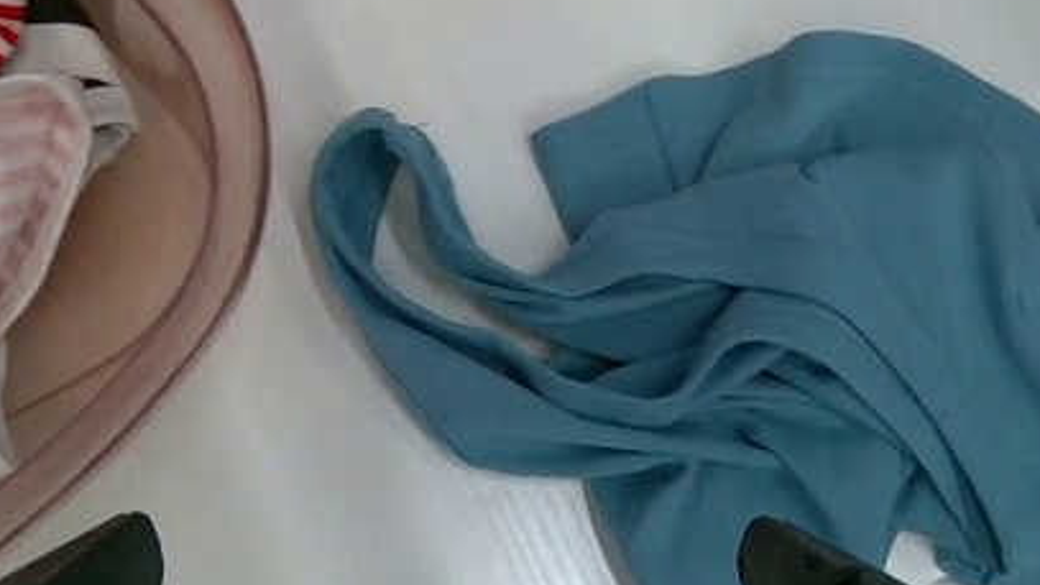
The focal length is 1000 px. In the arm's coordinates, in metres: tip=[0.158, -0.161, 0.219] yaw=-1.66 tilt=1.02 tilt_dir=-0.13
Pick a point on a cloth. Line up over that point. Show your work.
Cloth: pixel (857, 305)
Spot straight below the gripper: (425, 562)
Error right in the picture ≈ 0.144 m
Error up in the picture ≈ 0.087 m
Picture right, in the arm's axes = (cos(yaw), sin(yaw)) = (cos(-1.66), sin(-1.66)) = (-0.089, -0.996)
Picture up, in the arm's axes = (-sin(yaw), cos(yaw)) = (0.996, -0.089)
Move = error right × picture right + error up × picture up = 0.144 × (-0.089, -0.996) + 0.087 × (0.996, -0.089) = (0.074, -0.151) m
Goal = tip + move = (0.158, -0.161) + (0.074, -0.151) = (0.232, -0.312) m
Distance to move = √(0.074² + (-0.151)²) = 0.168 m
Lined up before the move (within 0.02 m)? 0.168 ≥ 0.02, so no
